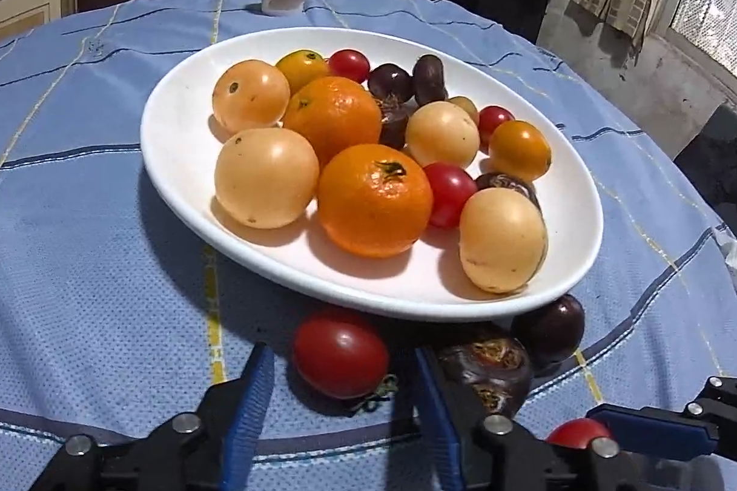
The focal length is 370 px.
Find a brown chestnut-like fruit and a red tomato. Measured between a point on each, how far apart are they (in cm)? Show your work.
Brown chestnut-like fruit: pixel (485, 372), depth ≈ 11.3 cm
Red tomato: pixel (340, 359), depth ≈ 10.7 cm
Offset in the image plane ≈ 4.9 cm
Depth offset = 11.3 - 10.7 = 0.6 cm
Total distance = √(offset in the image plane² + depth offset²) = √(4.9² + 0.6²) = 4.9 cm
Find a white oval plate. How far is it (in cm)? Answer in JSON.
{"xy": [177, 154], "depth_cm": 15.2}
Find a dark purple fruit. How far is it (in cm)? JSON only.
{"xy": [553, 326], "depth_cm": 12.7}
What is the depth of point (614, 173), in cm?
27.0
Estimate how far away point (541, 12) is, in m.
1.241
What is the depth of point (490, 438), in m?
0.071
